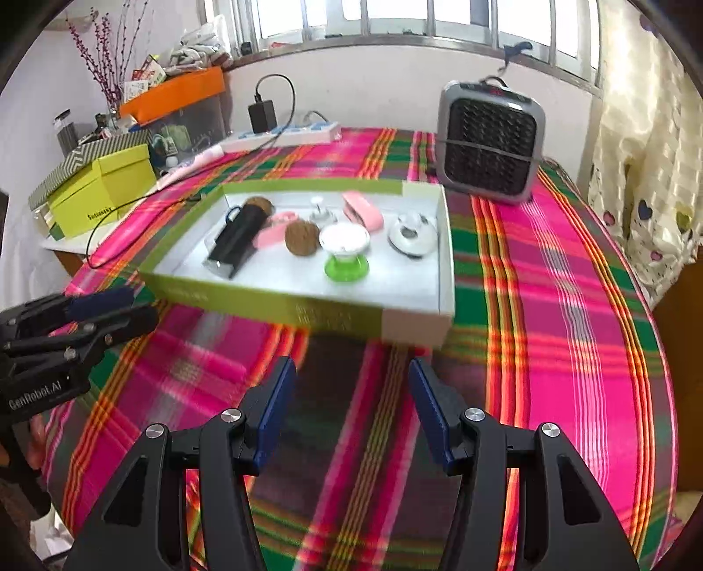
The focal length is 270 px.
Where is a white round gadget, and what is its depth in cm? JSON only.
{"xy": [413, 236], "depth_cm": 21.2}
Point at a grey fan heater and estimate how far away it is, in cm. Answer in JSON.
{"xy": [491, 128], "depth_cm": 20.3}
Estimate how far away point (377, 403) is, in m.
0.139
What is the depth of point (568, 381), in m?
0.128
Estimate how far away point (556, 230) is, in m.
0.234
